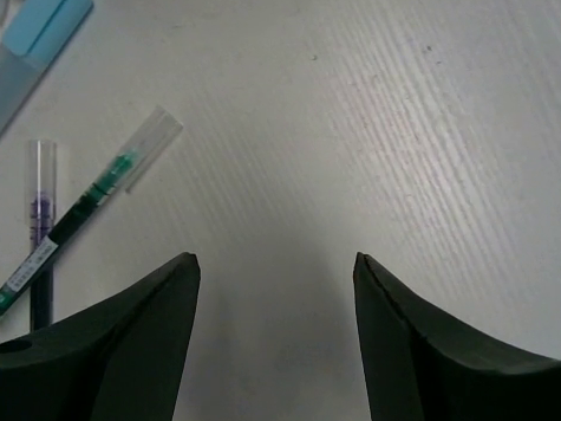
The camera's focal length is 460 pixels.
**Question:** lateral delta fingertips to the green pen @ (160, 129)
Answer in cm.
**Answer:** Left by 6.2 cm.

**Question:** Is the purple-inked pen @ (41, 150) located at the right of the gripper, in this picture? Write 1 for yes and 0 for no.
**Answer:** 0

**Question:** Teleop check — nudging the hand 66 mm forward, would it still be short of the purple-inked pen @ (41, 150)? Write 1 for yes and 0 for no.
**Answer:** 1

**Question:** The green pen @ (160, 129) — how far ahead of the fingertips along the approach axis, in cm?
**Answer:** 9.6 cm.

